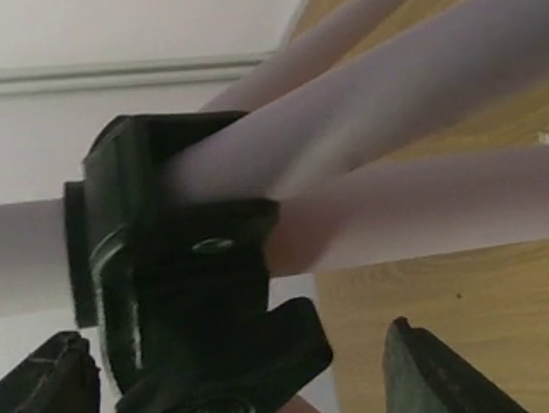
Input: Depth check: which is nearer the camera, pixel (483,311) or pixel (191,221)?
A. pixel (483,311) B. pixel (191,221)
Output: B.
Input: What's the distance to pixel (403,335) from the camera position?
A. 0.159 m B. 0.093 m
Output: B.
Input: Compute the depth of pixel (418,395) in camera coordinates.
A. 0.049 m B. 0.144 m C. 0.084 m D. 0.029 m
Output: C.
Input: Pixel (80,243) and pixel (452,274): which one is nearer to the camera?
A. pixel (452,274) B. pixel (80,243)
Output: B.
Input: What depth would a depth sensor at the camera report for pixel (43,245)?
A. 0.234 m B. 0.108 m
Output: B.
